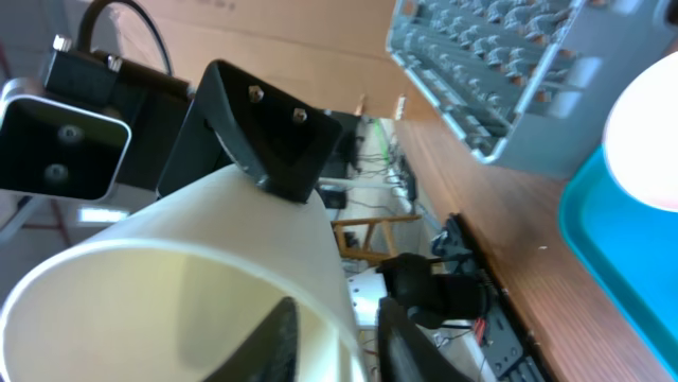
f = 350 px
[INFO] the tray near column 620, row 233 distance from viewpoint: 0.32 m
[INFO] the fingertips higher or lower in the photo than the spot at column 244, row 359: Higher
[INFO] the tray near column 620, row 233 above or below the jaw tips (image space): Above
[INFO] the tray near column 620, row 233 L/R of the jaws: Right
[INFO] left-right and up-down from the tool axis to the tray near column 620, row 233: Right by 0.27 m, down by 0.10 m
